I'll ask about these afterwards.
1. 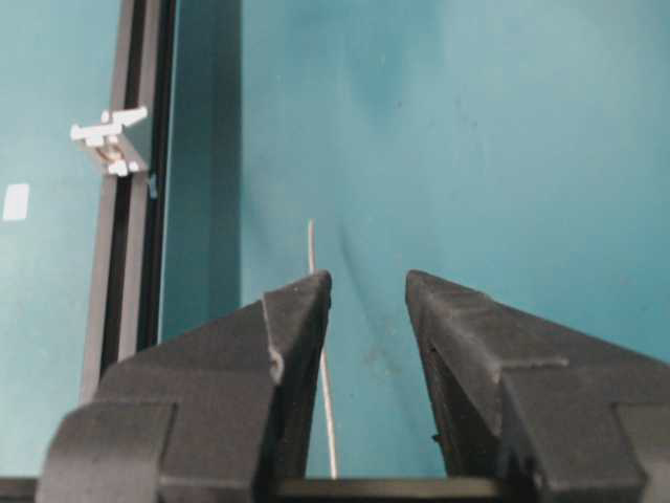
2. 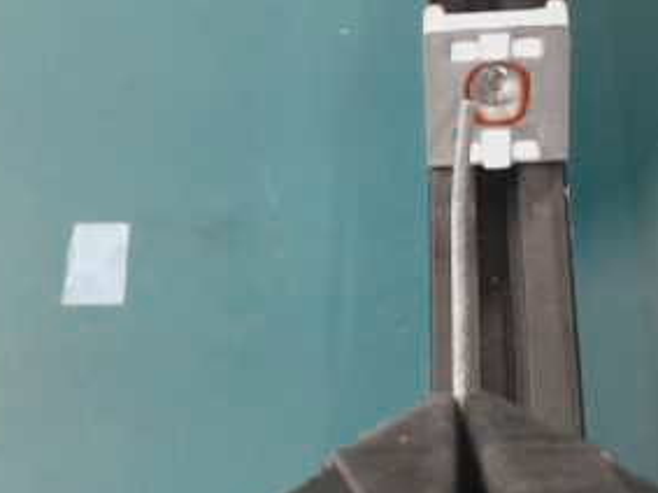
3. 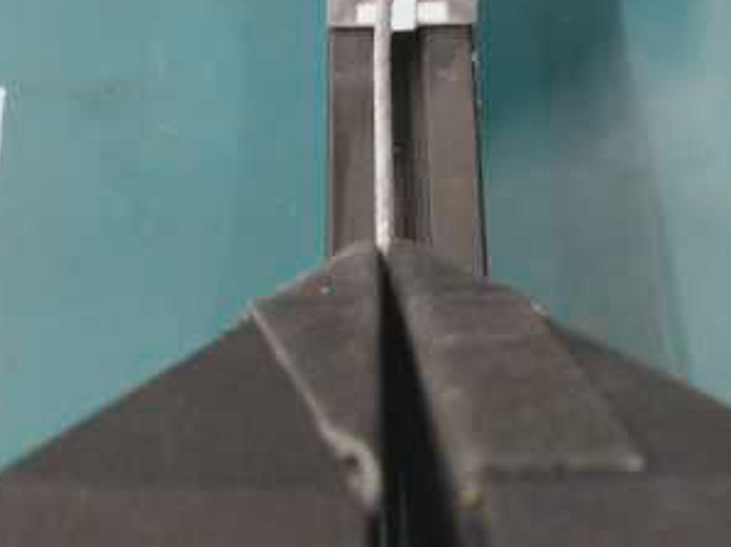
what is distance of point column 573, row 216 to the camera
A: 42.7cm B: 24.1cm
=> B
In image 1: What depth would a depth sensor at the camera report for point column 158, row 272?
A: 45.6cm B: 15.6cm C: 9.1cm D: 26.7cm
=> D
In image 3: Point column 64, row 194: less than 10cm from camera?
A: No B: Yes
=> A
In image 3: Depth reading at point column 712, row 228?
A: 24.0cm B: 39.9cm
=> A
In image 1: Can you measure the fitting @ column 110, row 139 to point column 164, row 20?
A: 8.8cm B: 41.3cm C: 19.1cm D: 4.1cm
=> A
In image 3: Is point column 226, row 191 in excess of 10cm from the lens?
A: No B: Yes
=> B
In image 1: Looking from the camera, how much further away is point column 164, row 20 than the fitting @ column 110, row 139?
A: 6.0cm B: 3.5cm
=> A
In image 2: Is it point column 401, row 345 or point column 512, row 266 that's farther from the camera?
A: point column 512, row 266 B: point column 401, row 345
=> B
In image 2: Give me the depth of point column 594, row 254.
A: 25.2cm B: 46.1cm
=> A
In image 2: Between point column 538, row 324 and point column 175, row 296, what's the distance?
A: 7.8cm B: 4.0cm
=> A
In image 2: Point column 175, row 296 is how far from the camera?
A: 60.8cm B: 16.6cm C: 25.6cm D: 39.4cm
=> C
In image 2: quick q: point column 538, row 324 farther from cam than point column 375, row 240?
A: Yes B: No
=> B
